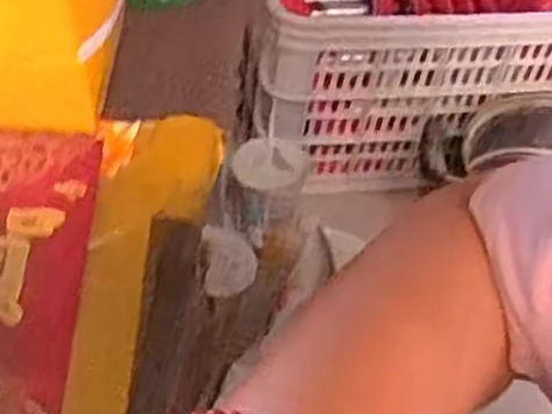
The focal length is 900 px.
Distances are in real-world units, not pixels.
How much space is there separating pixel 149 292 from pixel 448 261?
0.13m

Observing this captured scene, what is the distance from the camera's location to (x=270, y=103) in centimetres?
115.6

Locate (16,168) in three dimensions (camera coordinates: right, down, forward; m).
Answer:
(-0.127, -0.019, 0.431)

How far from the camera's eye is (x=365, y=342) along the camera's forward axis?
33.2 cm

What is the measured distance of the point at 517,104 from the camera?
1226 millimetres

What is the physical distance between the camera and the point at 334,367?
0.33 meters

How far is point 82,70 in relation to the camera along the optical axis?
432mm

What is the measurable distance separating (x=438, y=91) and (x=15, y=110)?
82.7 cm

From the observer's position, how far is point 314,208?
4.272 ft

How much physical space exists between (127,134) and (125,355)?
0.14 meters

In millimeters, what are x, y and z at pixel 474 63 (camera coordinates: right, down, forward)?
(249, -181, 1161)

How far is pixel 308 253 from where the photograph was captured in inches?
40.00

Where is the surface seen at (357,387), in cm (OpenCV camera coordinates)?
(2.9, 6.7, 33.0)

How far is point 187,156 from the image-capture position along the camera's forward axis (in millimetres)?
459

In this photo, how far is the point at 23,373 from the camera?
361 millimetres
